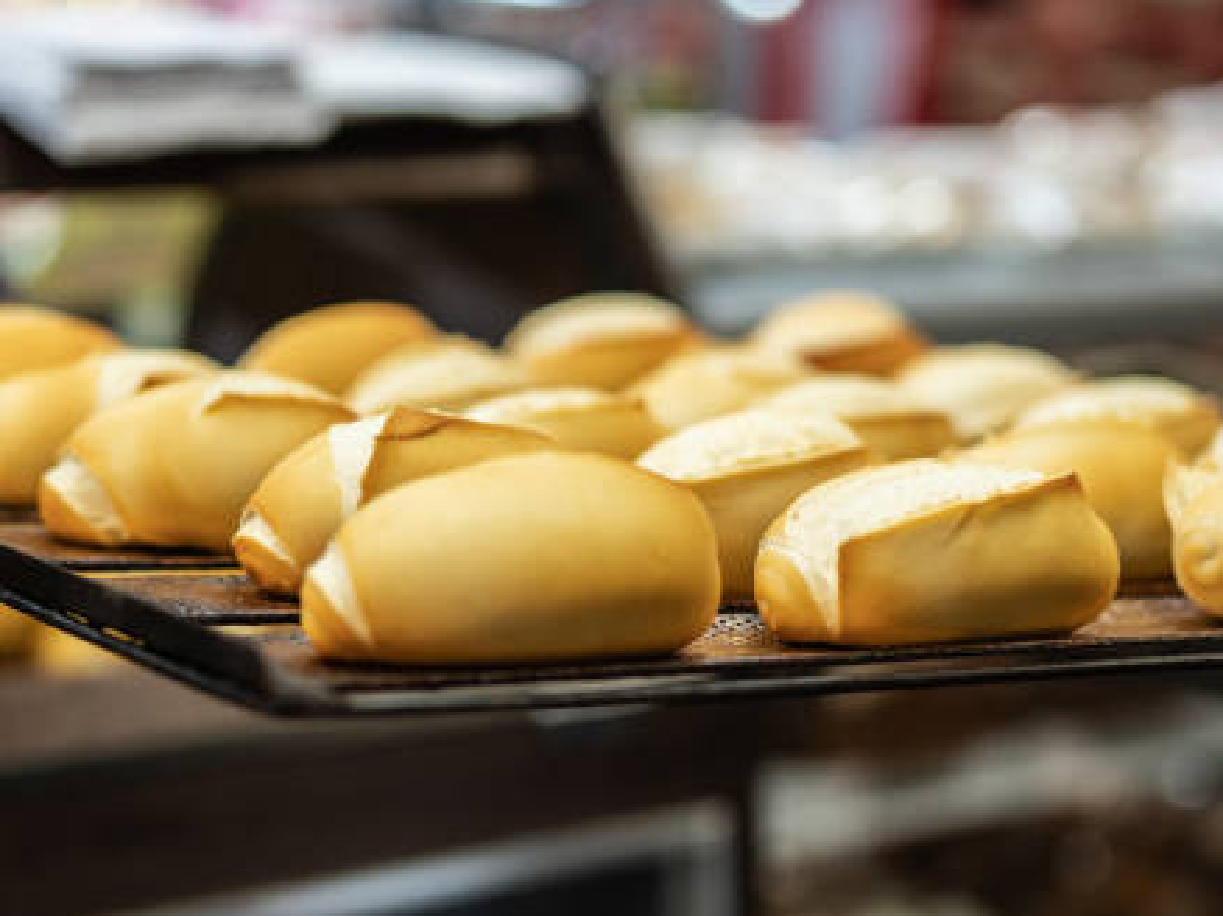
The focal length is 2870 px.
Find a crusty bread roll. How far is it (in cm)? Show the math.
Pixel: (517, 568)
Endpoints: (302, 587), (716, 545)
Span in pixels = √((716 - 302)² + (587 - 545)²) = 416 px
Actual span ≈ 12.2 cm
Depth = focal length × actual span / span in pixels = 2870 × 12.2 / 416 = 84.2 cm
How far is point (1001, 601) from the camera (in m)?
0.88
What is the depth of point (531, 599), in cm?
83.8
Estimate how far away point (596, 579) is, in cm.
84.0
